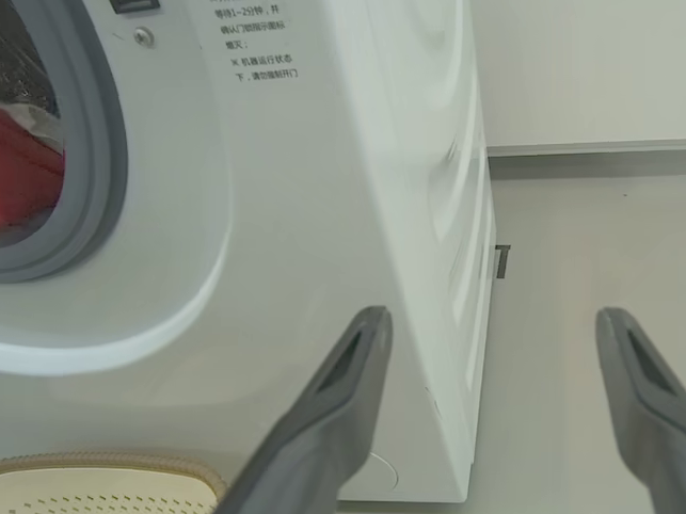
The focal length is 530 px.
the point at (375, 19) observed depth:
28 centimeters.
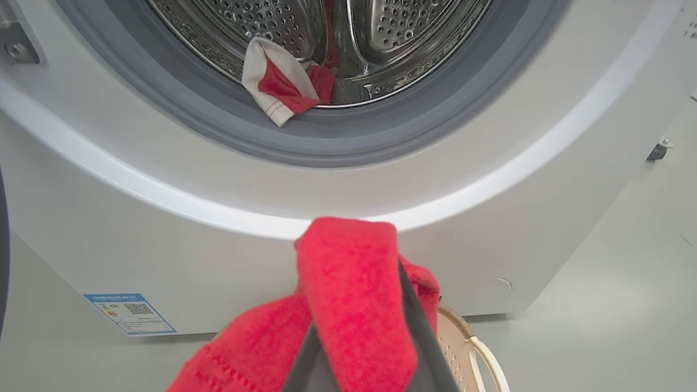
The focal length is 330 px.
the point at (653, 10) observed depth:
21 centimeters.
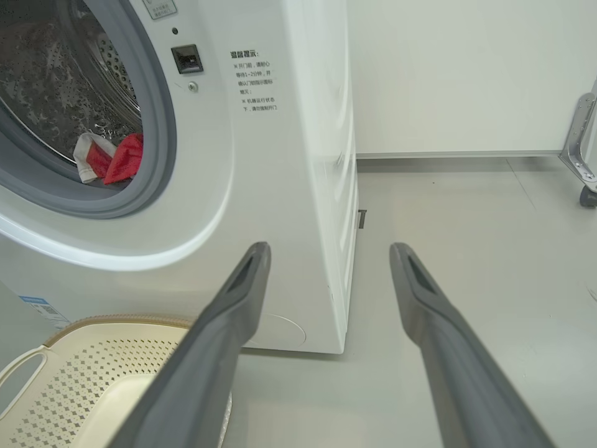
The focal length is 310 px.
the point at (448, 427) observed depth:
6 centimeters.
